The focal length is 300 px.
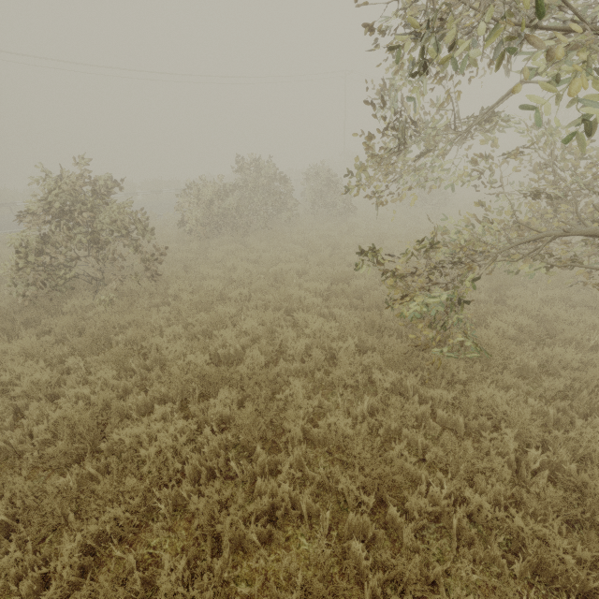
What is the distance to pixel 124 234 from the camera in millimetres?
8586

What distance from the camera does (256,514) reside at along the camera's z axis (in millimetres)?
3344

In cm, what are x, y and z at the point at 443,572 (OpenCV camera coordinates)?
(145, 276, 303)

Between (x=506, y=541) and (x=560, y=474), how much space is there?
3.28ft

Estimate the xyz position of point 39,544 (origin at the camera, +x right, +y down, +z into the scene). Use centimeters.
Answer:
(-291, 275, 336)

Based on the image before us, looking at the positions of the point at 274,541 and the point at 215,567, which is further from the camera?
the point at 274,541

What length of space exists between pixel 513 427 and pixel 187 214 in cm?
1301

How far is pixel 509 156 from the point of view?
4.89 meters

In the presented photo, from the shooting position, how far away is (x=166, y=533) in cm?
337

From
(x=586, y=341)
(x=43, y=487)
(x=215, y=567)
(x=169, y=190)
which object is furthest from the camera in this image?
(x=169, y=190)

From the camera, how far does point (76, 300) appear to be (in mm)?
7688

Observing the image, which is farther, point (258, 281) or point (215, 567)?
point (258, 281)

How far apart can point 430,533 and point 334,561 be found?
3.64 ft

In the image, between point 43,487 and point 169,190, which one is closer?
point 43,487

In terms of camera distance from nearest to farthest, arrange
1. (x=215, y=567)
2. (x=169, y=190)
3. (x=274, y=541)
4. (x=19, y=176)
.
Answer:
(x=215, y=567), (x=274, y=541), (x=169, y=190), (x=19, y=176)

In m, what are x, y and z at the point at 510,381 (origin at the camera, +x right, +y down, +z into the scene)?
(3.43, 1.33, 4.86)

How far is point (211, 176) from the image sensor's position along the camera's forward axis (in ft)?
105

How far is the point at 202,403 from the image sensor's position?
4.94 meters

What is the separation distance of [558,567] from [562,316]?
522 centimetres

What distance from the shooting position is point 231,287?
363 inches
